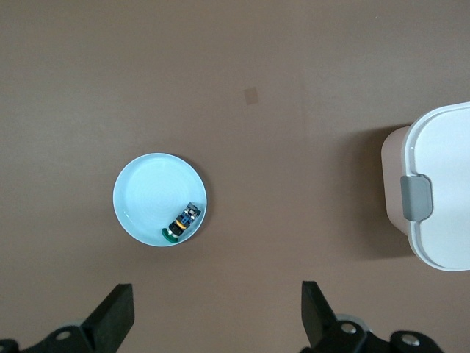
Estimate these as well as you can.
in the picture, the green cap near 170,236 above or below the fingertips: above
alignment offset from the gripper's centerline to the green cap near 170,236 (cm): 12.0 left; 8.0 down
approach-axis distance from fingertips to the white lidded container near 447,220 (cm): 22.9
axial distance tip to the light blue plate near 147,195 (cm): 40.5
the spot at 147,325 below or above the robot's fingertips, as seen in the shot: below
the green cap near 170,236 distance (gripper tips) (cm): 40.4
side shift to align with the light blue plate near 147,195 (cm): 17.0 left
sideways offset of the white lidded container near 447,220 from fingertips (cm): 30.3 right
